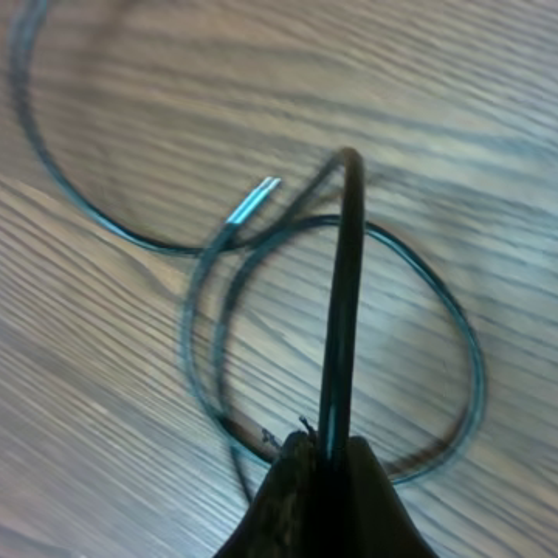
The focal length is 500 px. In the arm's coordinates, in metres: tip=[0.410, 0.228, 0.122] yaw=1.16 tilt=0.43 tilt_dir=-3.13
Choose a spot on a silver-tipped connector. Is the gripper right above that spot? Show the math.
Silver-tipped connector: at (253, 202)
Where the gripper would land: (395, 346)
Offset right in the image ~ -0.067 m
Offset up in the image ~ 0.064 m
Image right, in the arm's axes = (cos(yaw), sin(yaw)) = (cos(1.16), sin(1.16)) = (0.399, 0.917)
Image up, in the arm's axes = (-sin(yaw), cos(yaw)) = (-0.917, 0.399)
Move = offset right * image right + offset up * image up = -0.067 * (0.399, 0.917) + 0.064 * (-0.917, 0.399) = (-0.085, -0.036) m
Target = tip + move = (0.410, 0.228) + (-0.085, -0.036) = (0.325, 0.192) m
Length of the move = sqrt((-0.085)**2 + (-0.036)**2) = 0.092 m
Lined up (within 0.02 m)? 0.092 >= 0.02, so no
